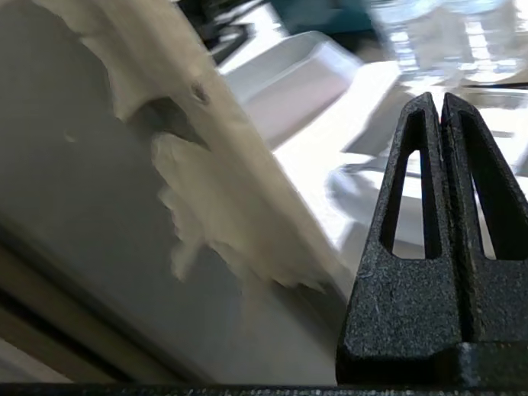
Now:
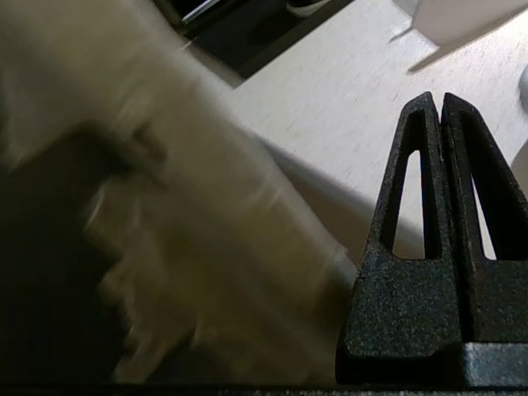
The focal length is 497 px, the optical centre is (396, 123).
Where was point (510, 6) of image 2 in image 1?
[325, 99]
